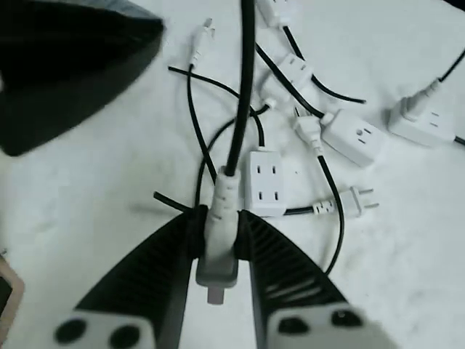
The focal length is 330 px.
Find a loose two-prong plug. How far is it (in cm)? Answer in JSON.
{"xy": [352, 200], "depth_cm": 26.0}
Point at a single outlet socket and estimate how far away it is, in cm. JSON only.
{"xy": [356, 139], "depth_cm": 27.3}
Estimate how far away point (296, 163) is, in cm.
28.1
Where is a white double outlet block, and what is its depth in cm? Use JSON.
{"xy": [265, 182], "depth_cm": 25.2}
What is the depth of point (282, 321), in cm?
7.5
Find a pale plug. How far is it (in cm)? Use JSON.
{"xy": [216, 251], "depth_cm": 12.3}
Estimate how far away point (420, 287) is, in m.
0.245
